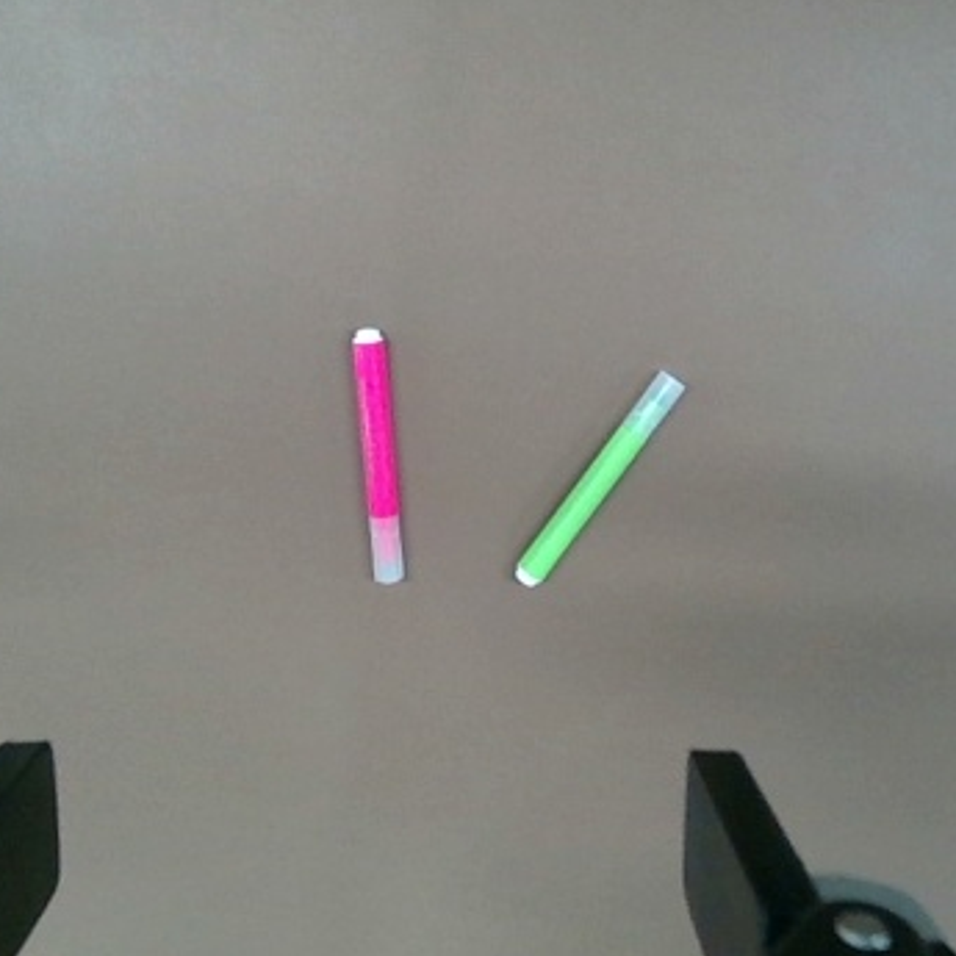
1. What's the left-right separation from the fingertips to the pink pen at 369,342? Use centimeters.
left: 2.8
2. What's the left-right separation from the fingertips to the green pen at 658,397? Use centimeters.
right: 11.9
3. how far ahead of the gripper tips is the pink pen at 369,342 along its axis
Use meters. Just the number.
0.388
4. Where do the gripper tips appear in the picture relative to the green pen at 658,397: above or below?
below
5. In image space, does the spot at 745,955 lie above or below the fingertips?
below
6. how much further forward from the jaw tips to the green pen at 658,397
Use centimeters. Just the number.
38.8
